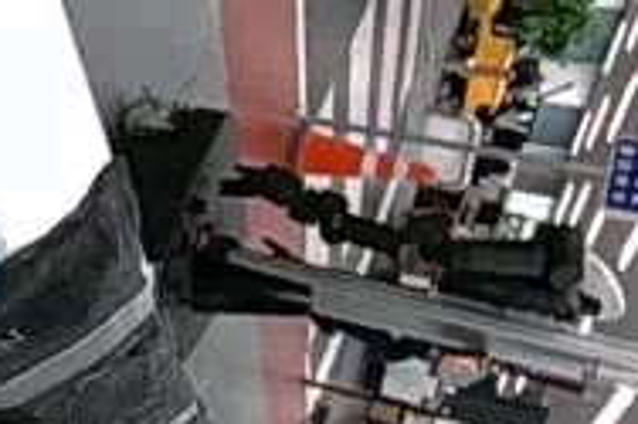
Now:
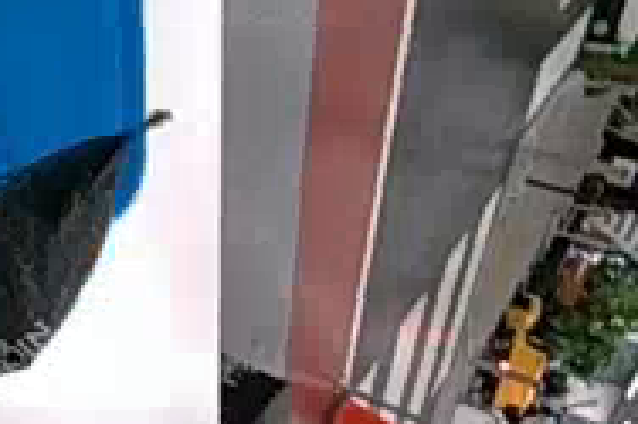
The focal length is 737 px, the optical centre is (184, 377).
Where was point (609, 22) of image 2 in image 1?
out of view
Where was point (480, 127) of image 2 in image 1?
out of view
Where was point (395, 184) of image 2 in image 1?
out of view
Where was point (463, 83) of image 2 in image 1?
out of view
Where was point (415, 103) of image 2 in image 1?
out of view
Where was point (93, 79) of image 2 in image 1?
out of view
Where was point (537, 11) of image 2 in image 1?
out of view
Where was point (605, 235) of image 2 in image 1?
out of view
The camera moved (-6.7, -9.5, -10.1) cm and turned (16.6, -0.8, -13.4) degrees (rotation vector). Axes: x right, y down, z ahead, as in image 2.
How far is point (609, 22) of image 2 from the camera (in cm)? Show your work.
Same point in image 1: out of view, so can't triangulate
Estimated depth ~ 763.0 cm
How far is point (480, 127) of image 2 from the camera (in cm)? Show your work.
Same point in image 1: out of view, so can't triangulate
Estimated depth ~ 494.6 cm
